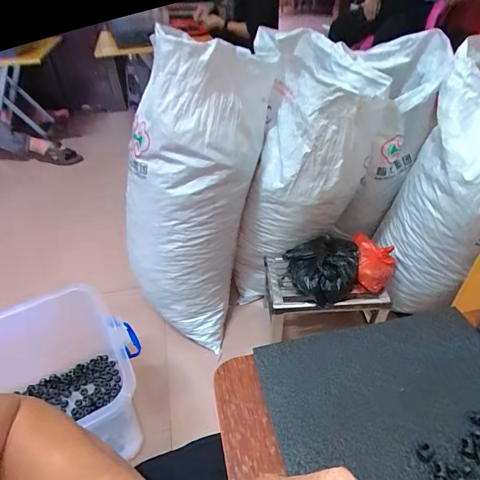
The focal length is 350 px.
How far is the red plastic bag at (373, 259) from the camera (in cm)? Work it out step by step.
Edge pixels: (362, 233), (370, 293)
Real span ≈ 15.7 cm
Apparent span = √((370 - 362)² + (293 - 233)²) = 61 px
Depth = focal length × real span / apparent span = 350 × 15.7 / 61 = 90.1 cm
